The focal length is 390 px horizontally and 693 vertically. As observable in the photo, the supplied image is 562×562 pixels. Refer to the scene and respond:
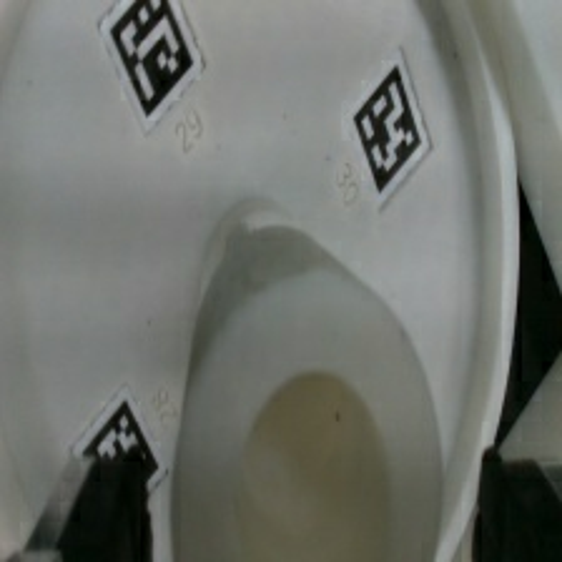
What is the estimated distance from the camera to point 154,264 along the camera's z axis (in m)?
0.147

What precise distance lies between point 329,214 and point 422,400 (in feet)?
0.304

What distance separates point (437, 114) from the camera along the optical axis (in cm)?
15.7

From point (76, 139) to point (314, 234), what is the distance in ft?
0.288

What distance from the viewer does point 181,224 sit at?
0.147 meters

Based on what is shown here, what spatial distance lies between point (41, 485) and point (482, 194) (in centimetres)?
18.2

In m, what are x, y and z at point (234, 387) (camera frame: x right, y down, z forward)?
(-0.008, 0.010, 0.063)

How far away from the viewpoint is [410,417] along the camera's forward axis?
0.066 metres

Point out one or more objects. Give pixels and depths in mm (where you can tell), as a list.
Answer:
- disc (264, 114): 148 mm
- leg (314, 377)

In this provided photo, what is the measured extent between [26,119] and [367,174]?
0.401ft

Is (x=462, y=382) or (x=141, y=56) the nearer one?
(x=141, y=56)

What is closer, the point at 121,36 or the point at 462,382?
the point at 121,36

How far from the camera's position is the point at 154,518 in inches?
6.19

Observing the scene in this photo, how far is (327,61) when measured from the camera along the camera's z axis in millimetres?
149

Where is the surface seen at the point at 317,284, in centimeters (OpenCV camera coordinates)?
(0.5, 0.1, 6.4)

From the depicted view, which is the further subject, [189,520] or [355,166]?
[355,166]

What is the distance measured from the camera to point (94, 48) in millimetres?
137

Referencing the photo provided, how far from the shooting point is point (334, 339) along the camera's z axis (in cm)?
6.4
